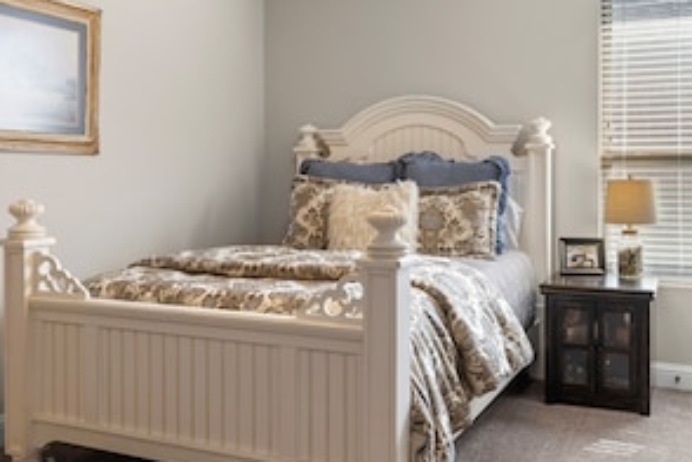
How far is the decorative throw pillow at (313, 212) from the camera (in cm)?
398.4
